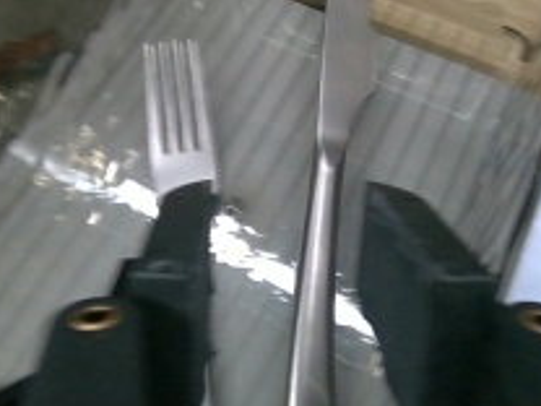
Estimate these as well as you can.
- distance camera the fork located at [180, 128]
- 20.6cm
- In this picture, how far from the camera is pixel [154, 311]?
- 7.2cm
- The knife located at [331, 173] — depth?
- 20.0cm
- Estimate how far from the lens pixel [292, 282] is.
- 19.5cm
- What's the z-distance of pixel [365, 376] from the camera?
- 18.3cm
- Distance, pixel [154, 311] to the knife located at [331, 173]?
- 13.6cm
- What depth does the camera see pixel [308, 58] at?
- 23.2cm
